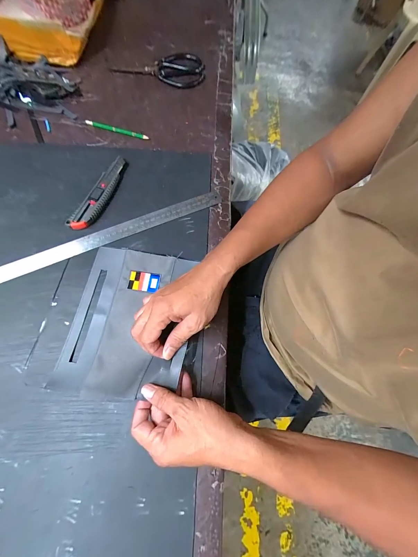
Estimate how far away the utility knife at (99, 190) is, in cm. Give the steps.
Opposite edges: (125, 160), (72, 230)
Actual size parallel to the image plane ~ 15.6 cm
Size in the image = sqrt((125 - 72)**2 + (230 - 160)**2) = 88 px
Focal length ~ 240 px
Distance = focal length * actual size / size in the image = 240 * 15.6 / 88 = 42.5 cm
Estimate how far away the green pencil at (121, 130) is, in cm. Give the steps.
Opposite edges: (85, 121), (149, 138)
Actual size parallel to the image plane ~ 13.7 cm
Size in the image = sqrt((149 - 85)**2 + (138 - 121)**2) = 66 px
Distance = focal length * actual size / size in the image = 240 * 13.7 / 66 = 49.8 cm
